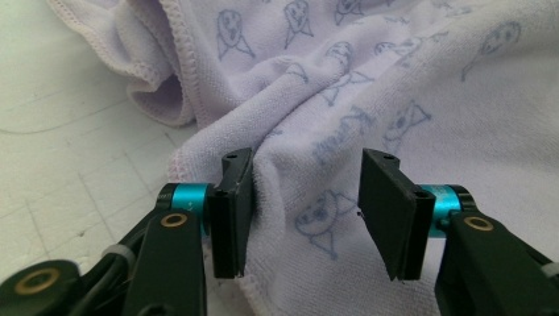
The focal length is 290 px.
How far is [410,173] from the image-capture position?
0.119 m

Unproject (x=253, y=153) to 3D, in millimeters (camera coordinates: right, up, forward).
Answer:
(-9, 1, 104)

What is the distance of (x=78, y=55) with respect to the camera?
0.527 feet

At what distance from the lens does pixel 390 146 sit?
12.2cm

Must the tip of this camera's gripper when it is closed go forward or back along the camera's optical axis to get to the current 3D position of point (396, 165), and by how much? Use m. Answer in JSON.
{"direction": "back", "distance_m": 0.027}

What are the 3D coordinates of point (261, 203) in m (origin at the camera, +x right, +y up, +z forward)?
(-0.005, -0.015, 0.091)

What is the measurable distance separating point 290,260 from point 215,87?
0.226ft

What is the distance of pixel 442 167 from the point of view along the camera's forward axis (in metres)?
0.122

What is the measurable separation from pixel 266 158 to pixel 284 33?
9.8cm

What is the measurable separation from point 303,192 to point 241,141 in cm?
3.0

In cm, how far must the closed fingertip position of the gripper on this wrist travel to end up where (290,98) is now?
3.3

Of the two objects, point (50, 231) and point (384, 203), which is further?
point (50, 231)

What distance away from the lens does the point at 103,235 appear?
10.6 cm

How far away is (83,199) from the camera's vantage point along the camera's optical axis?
0.114 meters

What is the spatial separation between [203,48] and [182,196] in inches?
2.12

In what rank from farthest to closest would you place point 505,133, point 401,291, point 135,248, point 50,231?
1. point 505,133
2. point 50,231
3. point 401,291
4. point 135,248

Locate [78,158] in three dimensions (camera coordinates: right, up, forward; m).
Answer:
(-0.087, -0.001, 0.124)

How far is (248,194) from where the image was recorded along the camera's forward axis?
0.282 ft

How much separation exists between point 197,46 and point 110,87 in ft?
0.261

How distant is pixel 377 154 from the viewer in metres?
0.092

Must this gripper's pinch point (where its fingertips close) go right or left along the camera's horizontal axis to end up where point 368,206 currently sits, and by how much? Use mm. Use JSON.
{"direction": "right", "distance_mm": 18}

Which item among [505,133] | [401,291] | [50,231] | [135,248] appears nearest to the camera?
[135,248]

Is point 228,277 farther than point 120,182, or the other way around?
point 120,182

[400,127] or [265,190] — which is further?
[400,127]

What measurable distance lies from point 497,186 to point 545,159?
0.108ft

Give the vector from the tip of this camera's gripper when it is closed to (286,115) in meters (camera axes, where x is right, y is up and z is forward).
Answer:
(-0.007, 0.024, 0.008)

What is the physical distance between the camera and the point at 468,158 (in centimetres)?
12.6
